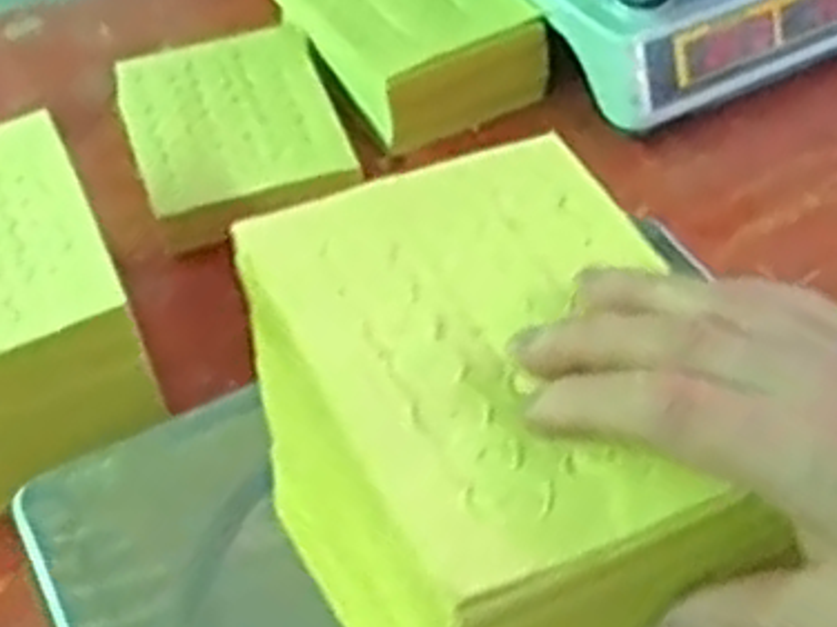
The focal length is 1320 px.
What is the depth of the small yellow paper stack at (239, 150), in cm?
79.9
